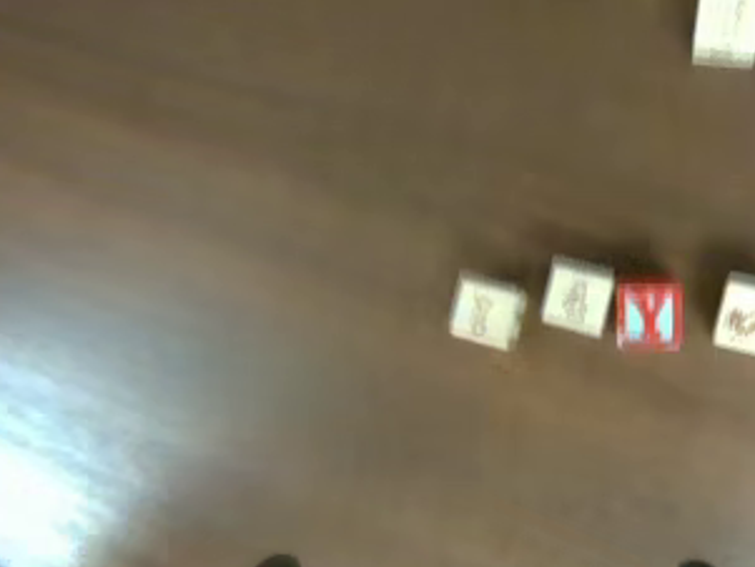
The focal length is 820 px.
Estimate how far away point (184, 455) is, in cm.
47.1
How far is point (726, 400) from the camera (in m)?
0.411
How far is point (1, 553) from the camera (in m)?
0.497
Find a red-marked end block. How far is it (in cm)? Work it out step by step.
Pixel: (648, 299)
Endpoints: (650, 282), (650, 349)
Apparent size = 349 - 282 = 67 px
Real size ≈ 3.2 cm
Depth = focal length × real size / apparent size = 820 × 3.2 / 67 = 39.2 cm
